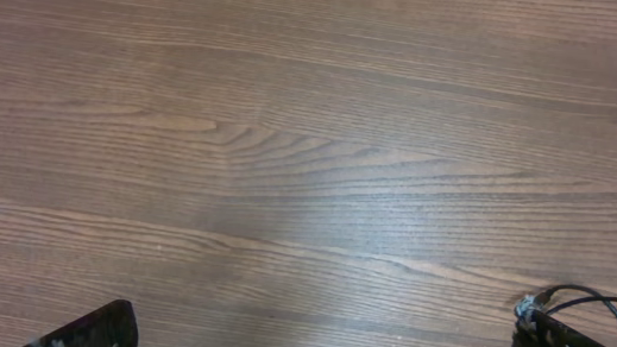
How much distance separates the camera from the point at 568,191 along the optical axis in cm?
43.6

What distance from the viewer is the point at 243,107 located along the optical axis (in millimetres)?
452

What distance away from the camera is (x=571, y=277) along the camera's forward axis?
1.365 ft

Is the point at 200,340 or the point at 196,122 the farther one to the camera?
the point at 196,122

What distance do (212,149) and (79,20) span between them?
0.222 metres

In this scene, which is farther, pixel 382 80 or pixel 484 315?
pixel 382 80

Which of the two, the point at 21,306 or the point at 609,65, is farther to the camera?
the point at 609,65

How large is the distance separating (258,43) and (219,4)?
0.070 metres

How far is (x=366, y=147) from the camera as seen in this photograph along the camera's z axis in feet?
1.456

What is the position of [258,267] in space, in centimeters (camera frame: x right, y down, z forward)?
(-5.3, 10.2, 41.6)

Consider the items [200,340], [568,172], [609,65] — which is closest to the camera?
[200,340]

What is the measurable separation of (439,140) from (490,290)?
179 mm

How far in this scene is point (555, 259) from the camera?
420mm

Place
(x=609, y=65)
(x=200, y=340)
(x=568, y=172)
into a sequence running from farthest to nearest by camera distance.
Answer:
(x=609, y=65) → (x=568, y=172) → (x=200, y=340)

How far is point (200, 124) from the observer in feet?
1.466

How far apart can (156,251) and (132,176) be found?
0.087 m

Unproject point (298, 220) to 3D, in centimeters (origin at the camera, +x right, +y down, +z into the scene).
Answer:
(-1.0, 5.2, 42.6)

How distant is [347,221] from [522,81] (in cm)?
27.9

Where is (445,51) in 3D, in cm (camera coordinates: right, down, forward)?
(16.8, -15.0, 47.0)

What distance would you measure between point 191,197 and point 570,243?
433 mm

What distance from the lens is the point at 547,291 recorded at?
16.26 inches

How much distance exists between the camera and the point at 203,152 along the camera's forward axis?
44.0 centimetres

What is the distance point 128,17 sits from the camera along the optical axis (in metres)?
0.473
